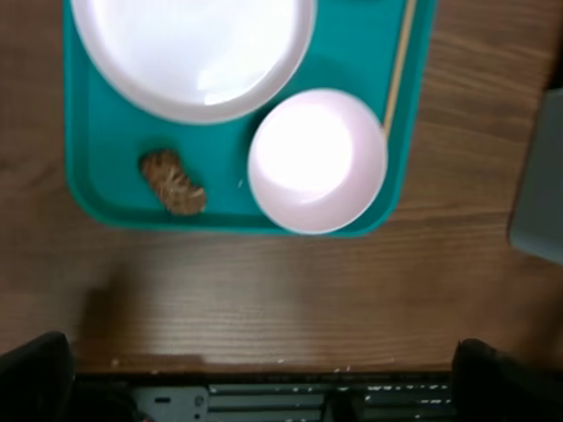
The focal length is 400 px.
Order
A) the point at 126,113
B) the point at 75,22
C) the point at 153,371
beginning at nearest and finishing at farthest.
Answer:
the point at 75,22 → the point at 126,113 → the point at 153,371

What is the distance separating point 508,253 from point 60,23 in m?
0.500

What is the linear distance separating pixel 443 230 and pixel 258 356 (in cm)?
24.0

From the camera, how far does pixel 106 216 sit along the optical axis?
334 millimetres

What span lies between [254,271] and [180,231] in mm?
83

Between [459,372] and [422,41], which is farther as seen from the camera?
[422,41]

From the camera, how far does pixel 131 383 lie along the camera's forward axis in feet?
1.246

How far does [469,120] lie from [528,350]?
0.307 metres

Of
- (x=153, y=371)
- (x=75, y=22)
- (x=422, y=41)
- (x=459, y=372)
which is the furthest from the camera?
(x=153, y=371)

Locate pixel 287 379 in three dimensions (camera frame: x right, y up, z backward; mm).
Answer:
(6, -181, -427)

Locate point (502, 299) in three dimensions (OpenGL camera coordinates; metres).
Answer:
(0.260, -0.105, -0.478)

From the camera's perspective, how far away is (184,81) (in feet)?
1.079

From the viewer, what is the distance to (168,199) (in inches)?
13.17

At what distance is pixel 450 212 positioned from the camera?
0.432 meters

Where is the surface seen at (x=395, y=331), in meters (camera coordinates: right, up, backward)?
(0.128, -0.136, -0.454)

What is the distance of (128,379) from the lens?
0.388 m

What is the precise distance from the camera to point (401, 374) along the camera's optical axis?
0.467 m

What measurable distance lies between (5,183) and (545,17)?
0.523 meters

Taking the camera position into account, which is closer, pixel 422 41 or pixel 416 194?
pixel 422 41

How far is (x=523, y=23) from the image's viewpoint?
0.397 m

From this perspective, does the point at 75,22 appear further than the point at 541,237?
No

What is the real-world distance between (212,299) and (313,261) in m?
0.108

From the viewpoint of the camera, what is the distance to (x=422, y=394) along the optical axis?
1.514 feet
